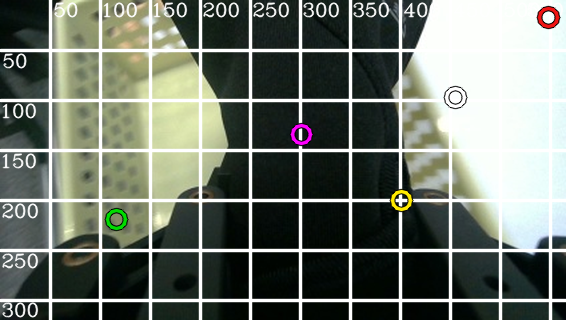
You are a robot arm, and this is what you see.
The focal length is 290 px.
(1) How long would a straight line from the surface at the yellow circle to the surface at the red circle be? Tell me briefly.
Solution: About 30.3cm.
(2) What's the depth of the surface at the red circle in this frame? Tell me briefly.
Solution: Somewhere near 25.3cm.
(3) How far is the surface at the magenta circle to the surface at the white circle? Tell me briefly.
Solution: About 22.2cm.
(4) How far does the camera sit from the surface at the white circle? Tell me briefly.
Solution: About 23.8cm from the camera.
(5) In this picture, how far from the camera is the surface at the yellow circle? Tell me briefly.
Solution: Looks like 7.2cm.
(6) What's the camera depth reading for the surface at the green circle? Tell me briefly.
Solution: 18.8cm.
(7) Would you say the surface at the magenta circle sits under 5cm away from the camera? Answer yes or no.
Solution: No.
